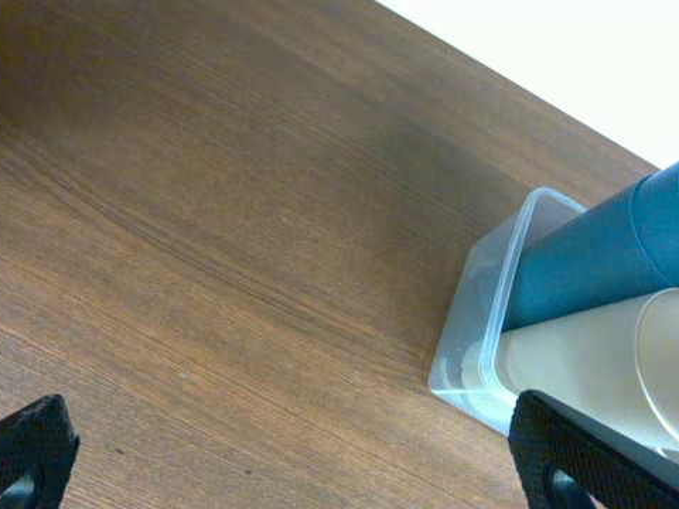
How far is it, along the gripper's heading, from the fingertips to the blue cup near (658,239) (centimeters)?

17.3 cm

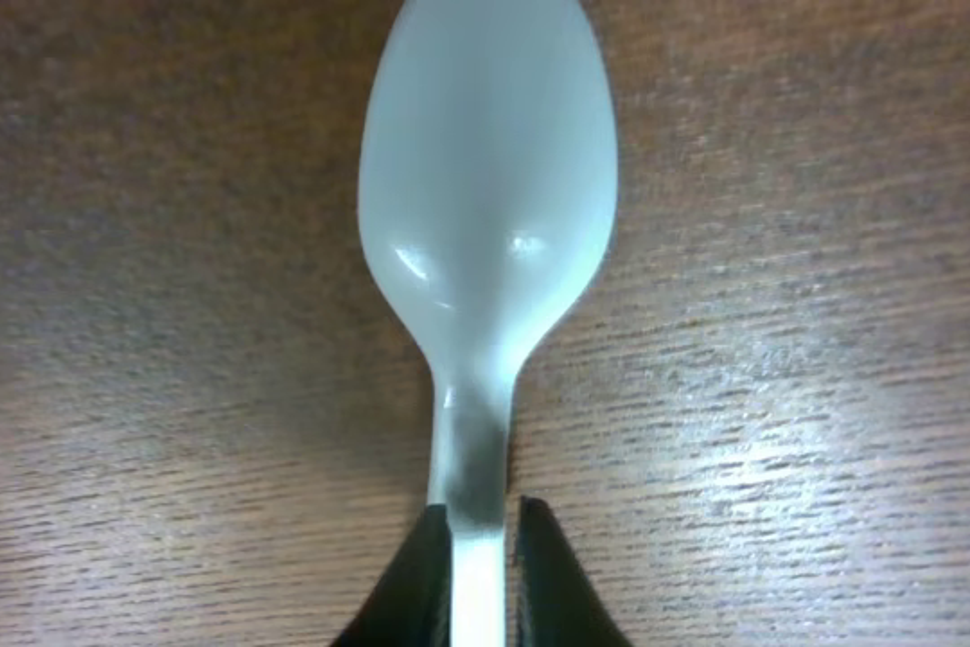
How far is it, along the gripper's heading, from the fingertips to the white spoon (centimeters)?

0.8 cm

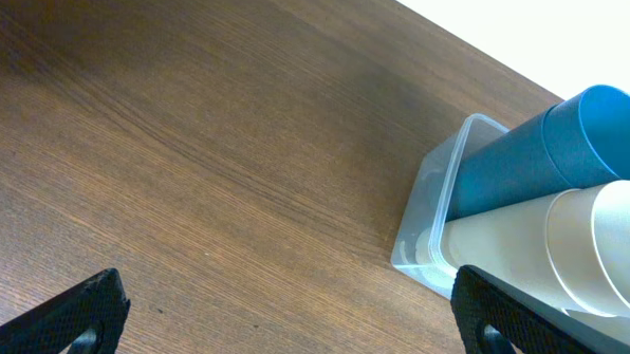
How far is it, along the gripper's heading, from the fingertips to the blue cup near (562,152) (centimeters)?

17.3 cm

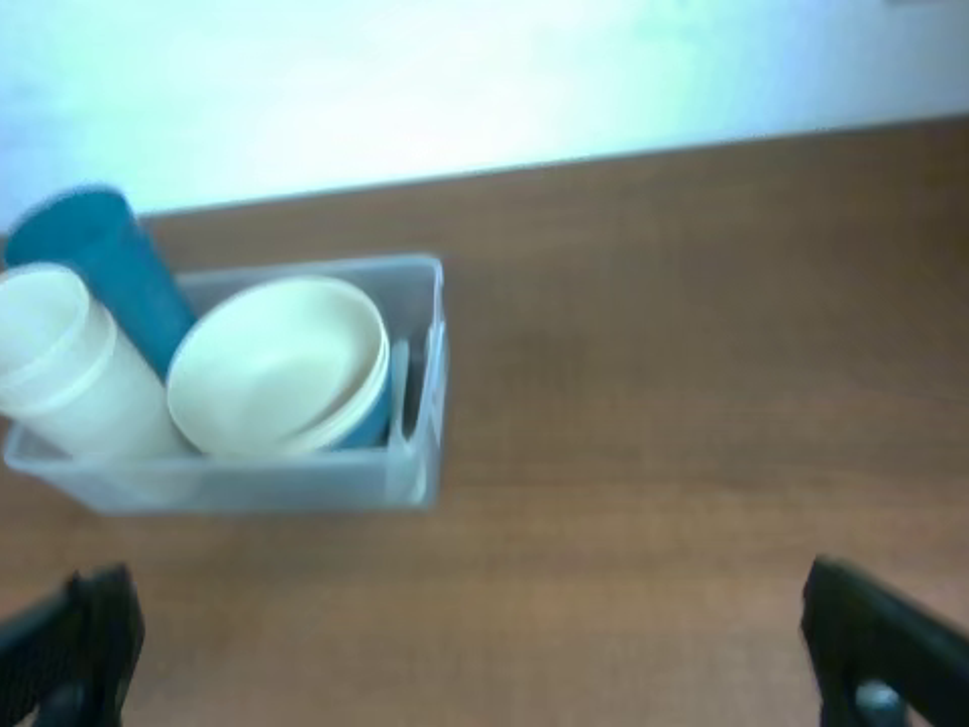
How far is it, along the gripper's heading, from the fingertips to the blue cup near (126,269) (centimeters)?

37.1 cm

